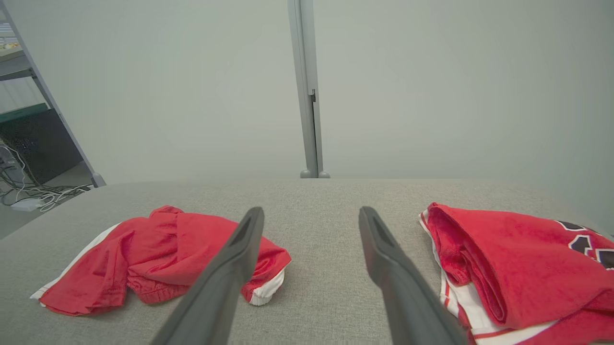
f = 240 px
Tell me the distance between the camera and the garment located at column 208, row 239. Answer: 25.4 centimeters
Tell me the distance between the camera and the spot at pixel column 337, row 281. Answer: 26.4 centimeters
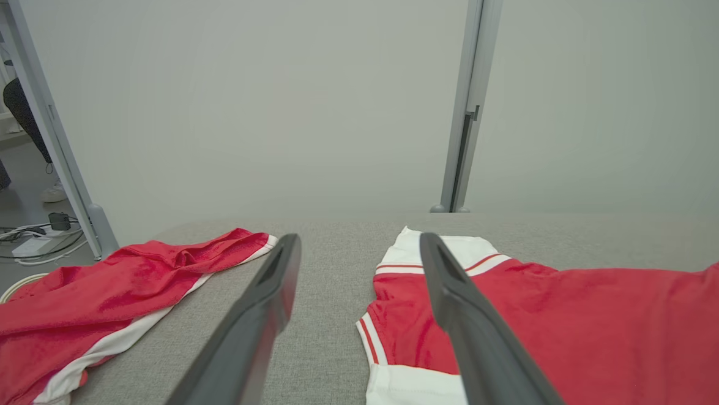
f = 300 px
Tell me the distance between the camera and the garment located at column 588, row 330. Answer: 25.2 centimeters
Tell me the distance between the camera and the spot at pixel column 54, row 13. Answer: 64.0 centimeters
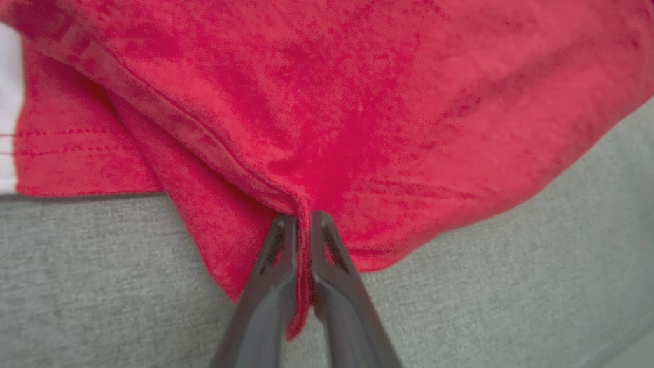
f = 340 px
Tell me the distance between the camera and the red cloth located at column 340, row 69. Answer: 12.5 centimeters
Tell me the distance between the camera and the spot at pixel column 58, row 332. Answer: 8.7 centimeters
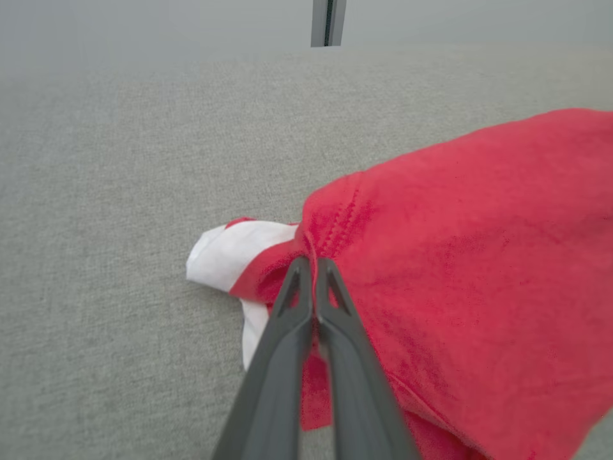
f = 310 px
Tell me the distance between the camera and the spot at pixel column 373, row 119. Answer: 24.7 centimeters
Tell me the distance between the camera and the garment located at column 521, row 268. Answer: 13.7 centimeters
